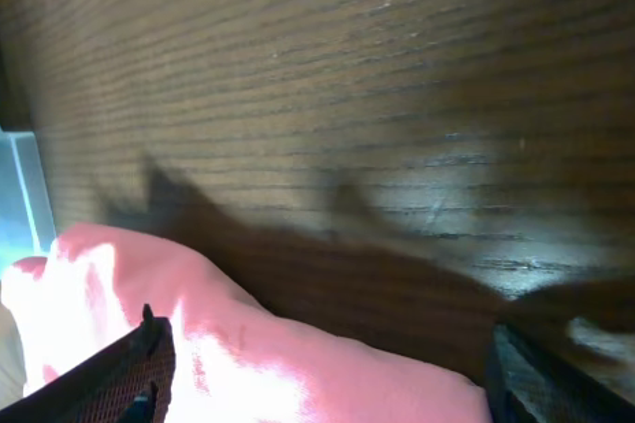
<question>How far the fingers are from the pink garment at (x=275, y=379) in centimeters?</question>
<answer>1.3 cm.</answer>
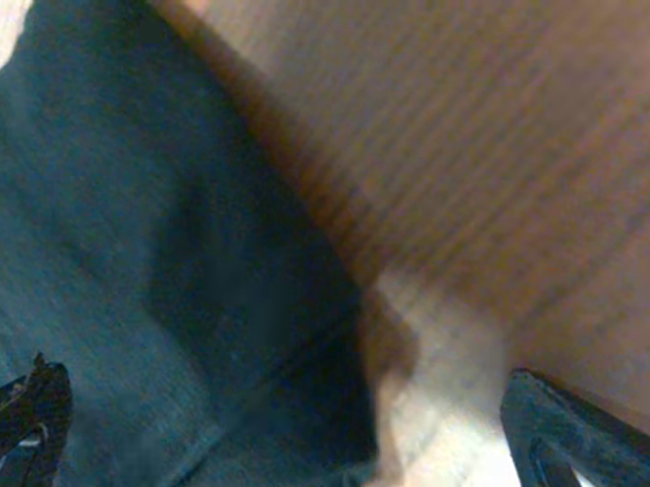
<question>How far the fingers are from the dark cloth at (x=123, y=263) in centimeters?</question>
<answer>5.8 cm.</answer>
